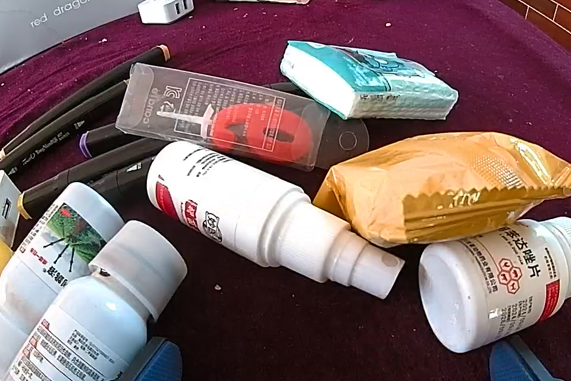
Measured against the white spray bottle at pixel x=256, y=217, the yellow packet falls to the right in the image.
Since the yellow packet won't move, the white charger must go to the right in the image to meet it.
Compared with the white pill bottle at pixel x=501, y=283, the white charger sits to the left in the photo.
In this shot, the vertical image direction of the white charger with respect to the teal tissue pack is up.
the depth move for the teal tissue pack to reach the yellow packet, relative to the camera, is closer
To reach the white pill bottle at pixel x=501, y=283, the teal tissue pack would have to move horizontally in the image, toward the right.
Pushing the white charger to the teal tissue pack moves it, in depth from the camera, closer
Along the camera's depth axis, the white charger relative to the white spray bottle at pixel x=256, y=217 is farther.
